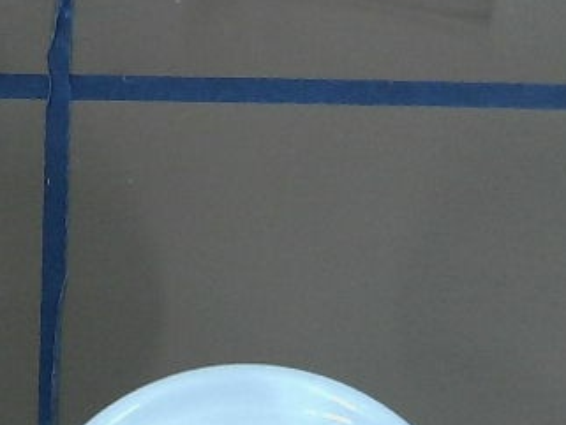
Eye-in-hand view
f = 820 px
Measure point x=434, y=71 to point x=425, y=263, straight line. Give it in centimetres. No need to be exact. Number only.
7
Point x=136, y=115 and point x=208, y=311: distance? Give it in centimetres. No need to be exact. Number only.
8
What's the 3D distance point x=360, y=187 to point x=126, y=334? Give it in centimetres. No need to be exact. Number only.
11
